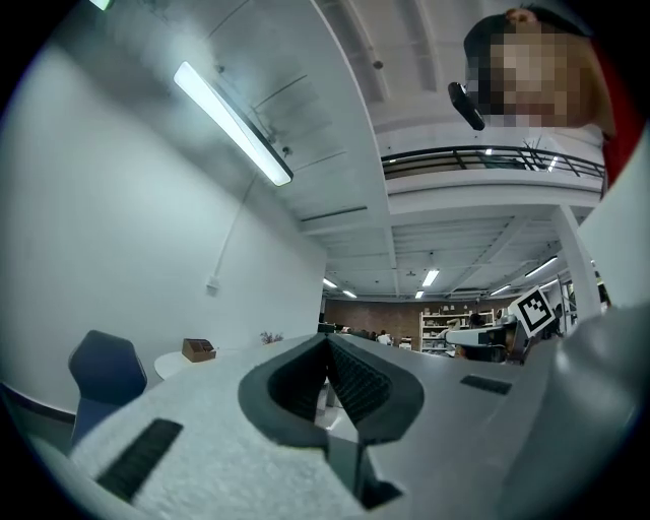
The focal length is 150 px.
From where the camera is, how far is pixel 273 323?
1.745 meters

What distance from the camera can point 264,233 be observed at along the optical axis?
1.735 metres

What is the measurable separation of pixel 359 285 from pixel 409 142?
4.801 m

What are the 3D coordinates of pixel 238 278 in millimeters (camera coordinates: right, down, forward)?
(-865, 201, 1382)

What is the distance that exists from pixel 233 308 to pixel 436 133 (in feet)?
15.584

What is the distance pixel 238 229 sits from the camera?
4.639 ft

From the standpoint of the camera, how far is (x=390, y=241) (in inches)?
88.31

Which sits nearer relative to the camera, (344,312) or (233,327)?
(233,327)

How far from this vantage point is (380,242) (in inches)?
106.93

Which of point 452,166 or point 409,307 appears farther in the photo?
point 409,307

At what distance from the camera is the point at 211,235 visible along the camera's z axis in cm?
115.9

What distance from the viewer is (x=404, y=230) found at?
2.223 m

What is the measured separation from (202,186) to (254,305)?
4.194 feet

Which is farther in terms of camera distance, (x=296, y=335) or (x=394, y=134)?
(x=394, y=134)

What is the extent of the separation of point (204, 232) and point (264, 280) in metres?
0.832

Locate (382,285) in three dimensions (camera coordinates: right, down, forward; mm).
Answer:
(2151, 1046, 5562)

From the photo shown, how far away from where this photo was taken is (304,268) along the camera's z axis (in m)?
2.435
